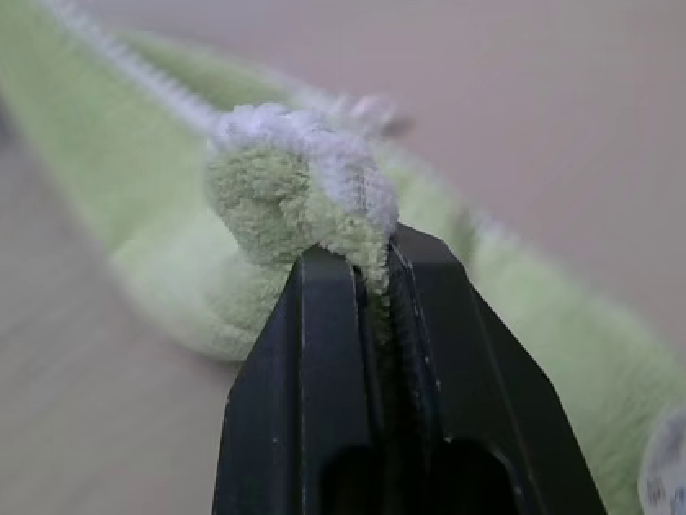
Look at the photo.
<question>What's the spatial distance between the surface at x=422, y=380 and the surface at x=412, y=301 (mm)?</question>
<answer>10 mm</answer>
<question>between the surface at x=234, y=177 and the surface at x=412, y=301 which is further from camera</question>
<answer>the surface at x=234, y=177</answer>
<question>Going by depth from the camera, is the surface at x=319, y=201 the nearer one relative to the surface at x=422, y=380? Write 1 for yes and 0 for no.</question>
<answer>0</answer>
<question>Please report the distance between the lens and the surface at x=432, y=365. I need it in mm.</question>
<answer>65 mm</answer>
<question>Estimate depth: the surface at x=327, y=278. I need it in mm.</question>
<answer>75 mm</answer>
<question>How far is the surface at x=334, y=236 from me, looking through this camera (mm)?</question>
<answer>85 mm</answer>
